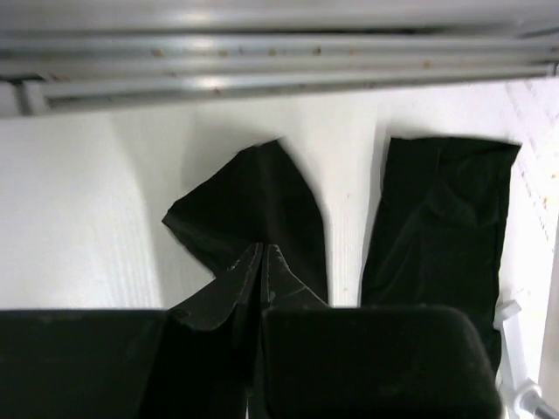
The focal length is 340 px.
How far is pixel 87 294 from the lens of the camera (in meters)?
0.280

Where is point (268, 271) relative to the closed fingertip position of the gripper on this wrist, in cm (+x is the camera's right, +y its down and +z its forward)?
(0.3, 0.3, -4.3)

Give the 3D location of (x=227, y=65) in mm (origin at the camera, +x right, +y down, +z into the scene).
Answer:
(-47, -136, 317)

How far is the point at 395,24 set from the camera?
369mm

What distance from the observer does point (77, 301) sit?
0.911 ft

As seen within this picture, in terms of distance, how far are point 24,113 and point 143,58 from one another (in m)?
0.104

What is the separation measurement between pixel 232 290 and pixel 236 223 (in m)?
0.199

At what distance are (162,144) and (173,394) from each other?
10.43 inches

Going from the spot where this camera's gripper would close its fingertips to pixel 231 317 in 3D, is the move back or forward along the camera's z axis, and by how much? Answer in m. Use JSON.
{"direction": "back", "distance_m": 0.080}

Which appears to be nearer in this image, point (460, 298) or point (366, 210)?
point (366, 210)

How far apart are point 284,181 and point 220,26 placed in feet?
0.500

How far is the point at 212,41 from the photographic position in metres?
0.312

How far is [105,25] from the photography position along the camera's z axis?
0.277m

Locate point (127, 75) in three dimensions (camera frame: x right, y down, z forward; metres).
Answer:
(-0.129, -0.116, 0.291)

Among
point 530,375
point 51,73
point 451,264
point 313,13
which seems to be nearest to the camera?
point 51,73

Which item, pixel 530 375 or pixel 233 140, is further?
pixel 530 375

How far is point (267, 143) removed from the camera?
307mm

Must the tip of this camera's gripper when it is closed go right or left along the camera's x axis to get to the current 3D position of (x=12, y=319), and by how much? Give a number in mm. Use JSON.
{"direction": "left", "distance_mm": 19}

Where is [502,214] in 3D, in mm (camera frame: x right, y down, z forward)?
(294, 6, 433)

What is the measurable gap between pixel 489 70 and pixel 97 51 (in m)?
0.435

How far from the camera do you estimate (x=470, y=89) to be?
383mm

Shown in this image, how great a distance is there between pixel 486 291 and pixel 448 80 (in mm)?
277

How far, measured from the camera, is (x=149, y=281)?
11.66 inches

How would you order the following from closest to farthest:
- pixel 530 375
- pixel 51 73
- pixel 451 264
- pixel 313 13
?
1. pixel 51 73
2. pixel 313 13
3. pixel 451 264
4. pixel 530 375

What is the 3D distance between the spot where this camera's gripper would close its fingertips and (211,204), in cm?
14.9

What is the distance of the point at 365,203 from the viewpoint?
36.1 centimetres

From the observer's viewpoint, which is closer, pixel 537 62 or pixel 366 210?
pixel 366 210
